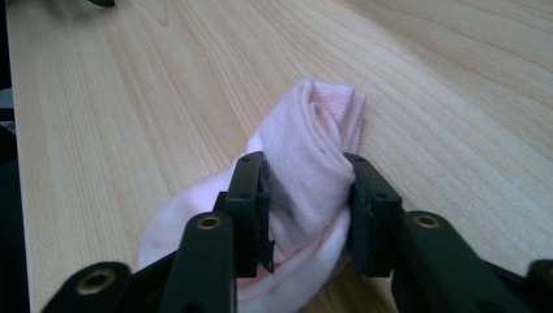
The distance between the lens and the surface at (243, 234) is 7 cm.
Along the camera's viewing axis, the surface at (506, 60) is 12 cm out.
Between the surface at (326, 76) and the rolled pale pink sock @ (318, 123), the one that lies farther from the camera is the surface at (326, 76).
In this image, the depth of the surface at (223, 80) is roughly 16 cm.
Taking depth into account, the surface at (394, 129) and the rolled pale pink sock @ (318, 123) are 4 cm apart.
Measured from the camera, the surface at (368, 13) is 15 cm away.
